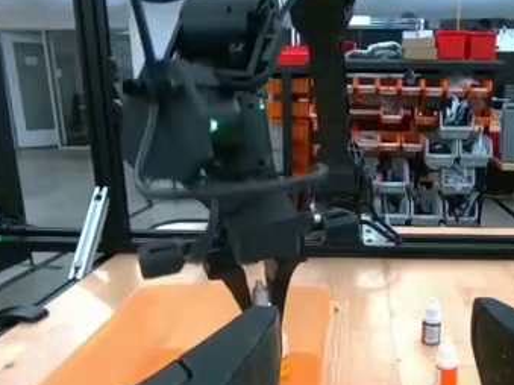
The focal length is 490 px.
### With depth held fixed, what translation aligns the gripper with the bottle at x=448, y=361?
Right: 0.09 meters, then down: 0.20 meters.

### Advance the TCP 0.2 meters along its approach direction: would it remain short of the bottle at x=448, y=361? (Y/N)
Y.

